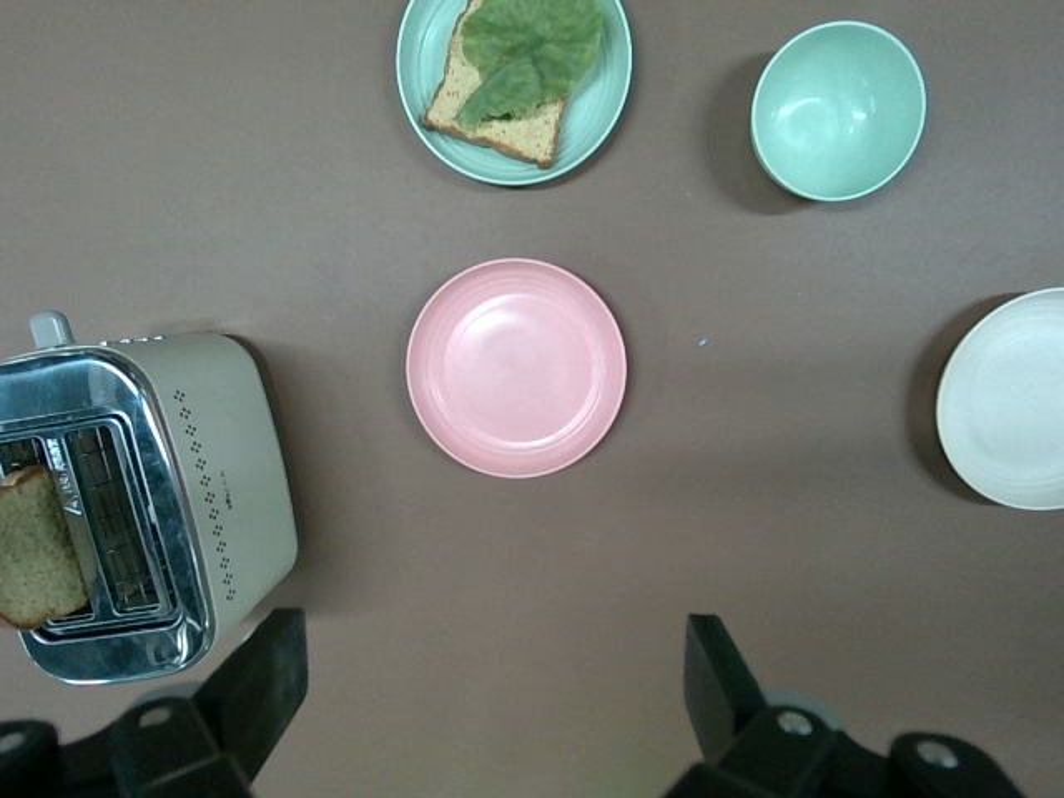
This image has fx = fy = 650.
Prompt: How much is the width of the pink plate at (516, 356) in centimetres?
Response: 20.1

